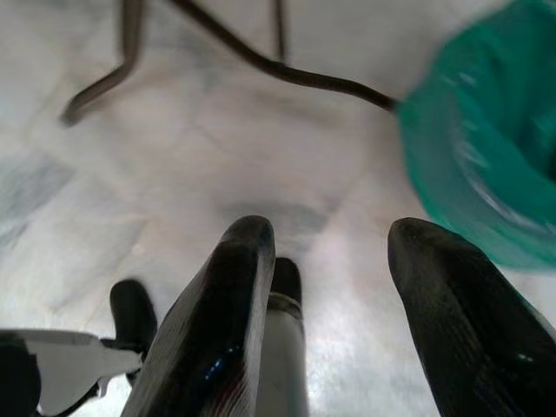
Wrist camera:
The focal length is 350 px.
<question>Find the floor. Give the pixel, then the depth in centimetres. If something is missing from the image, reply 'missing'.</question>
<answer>(218,156), 66.4 cm</answer>
